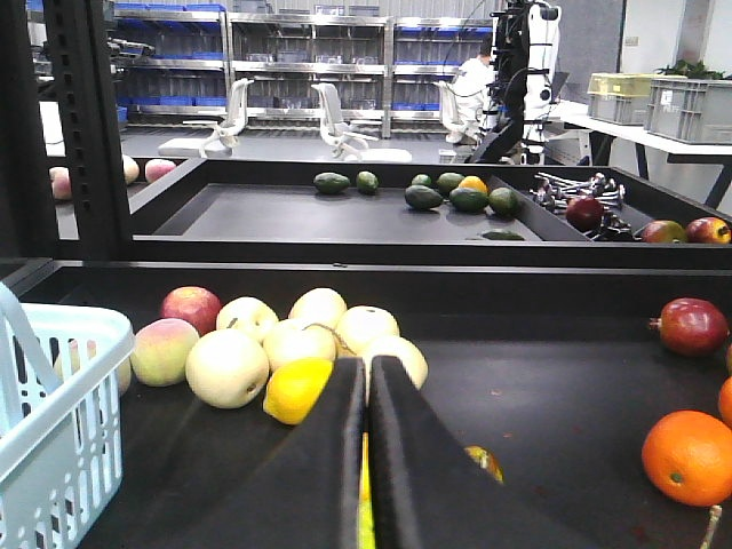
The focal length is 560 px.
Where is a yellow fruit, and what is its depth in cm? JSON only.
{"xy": [295, 383], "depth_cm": 56.3}
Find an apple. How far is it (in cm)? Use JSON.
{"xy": [227, 365], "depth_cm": 58.3}
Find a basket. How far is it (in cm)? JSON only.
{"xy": [60, 428], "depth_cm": 38.2}
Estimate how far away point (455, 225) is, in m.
1.269
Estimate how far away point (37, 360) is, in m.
0.354
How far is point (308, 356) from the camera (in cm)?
61.8
